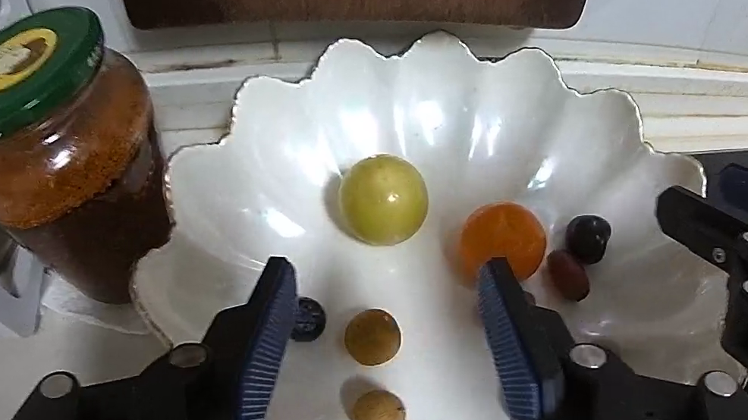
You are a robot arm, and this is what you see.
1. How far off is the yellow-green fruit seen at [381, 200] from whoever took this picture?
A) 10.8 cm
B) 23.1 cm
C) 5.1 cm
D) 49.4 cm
B
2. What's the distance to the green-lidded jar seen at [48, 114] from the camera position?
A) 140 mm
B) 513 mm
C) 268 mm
A
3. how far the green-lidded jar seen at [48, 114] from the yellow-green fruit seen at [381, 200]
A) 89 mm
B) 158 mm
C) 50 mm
B
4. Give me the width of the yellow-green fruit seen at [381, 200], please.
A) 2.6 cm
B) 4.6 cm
B
